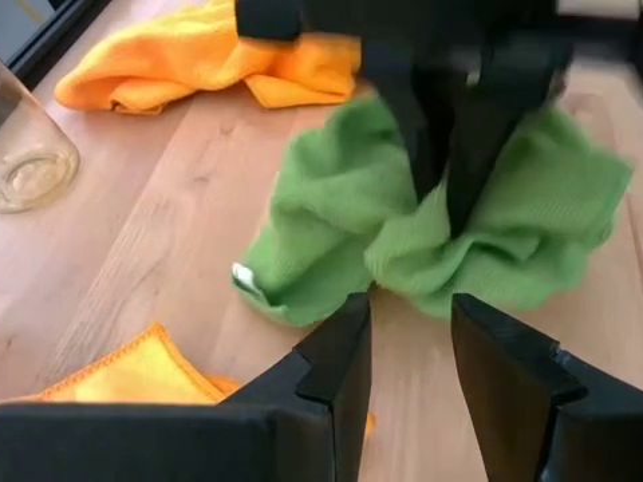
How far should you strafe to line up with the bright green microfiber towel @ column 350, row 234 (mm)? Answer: 20 mm left.
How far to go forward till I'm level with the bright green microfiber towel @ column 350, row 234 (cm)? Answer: 9.7 cm.
